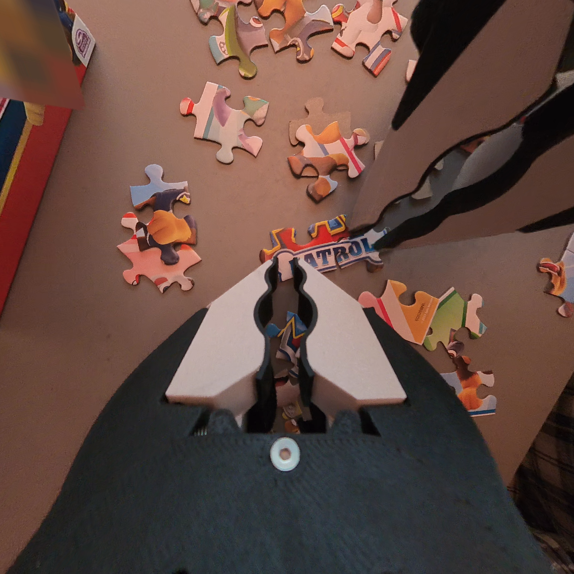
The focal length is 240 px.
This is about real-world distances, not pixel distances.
Input: Quick check: how far is pixel 178,305 from pixel 470,122? Answer in a sentence.
Output: Pixel 470,122 lies at a distance from pixel 178,305 of about 16.1 cm.
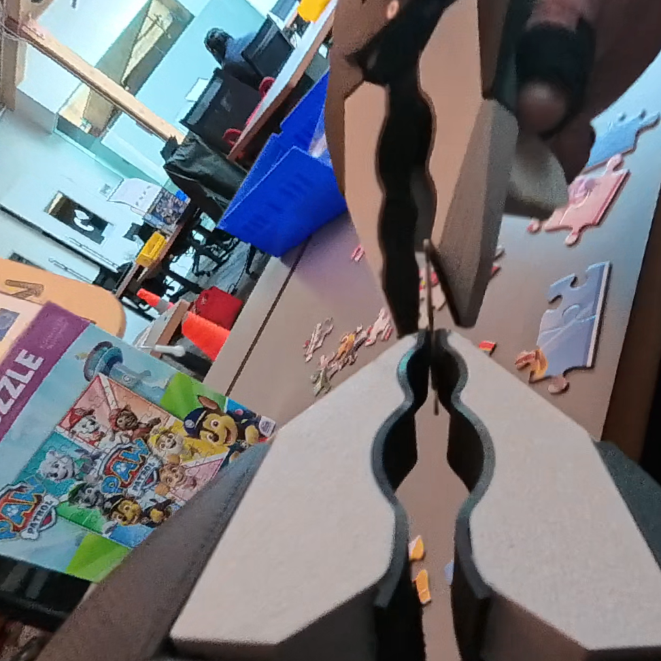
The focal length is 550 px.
Input: Quick check: how far is pixel 364,405 from pixel 560,561? Answer in a sentence.
Output: Pixel 560,561 lies at a distance from pixel 364,405 of about 4.8 cm.
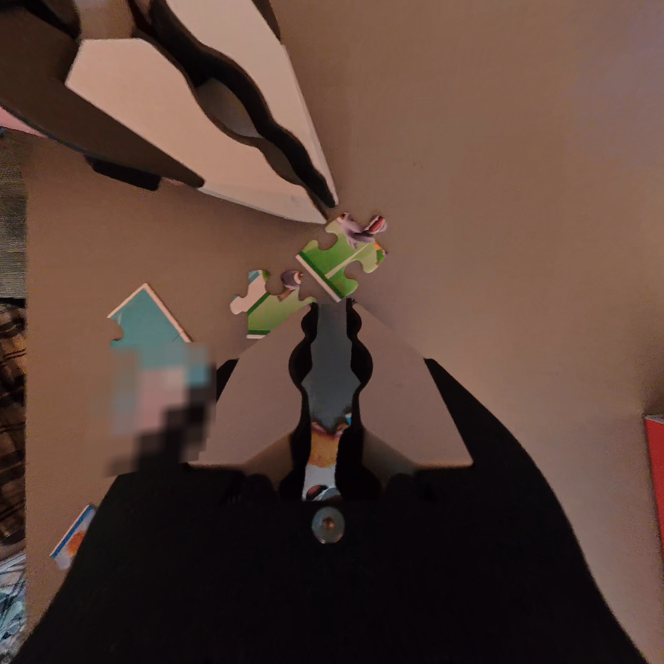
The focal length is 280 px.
Input: Quick check: how far is pixel 415,287 from pixel 150,522? Answer in a sentence.
Output: Pixel 150,522 lies at a distance from pixel 415,287 of about 14.3 cm.
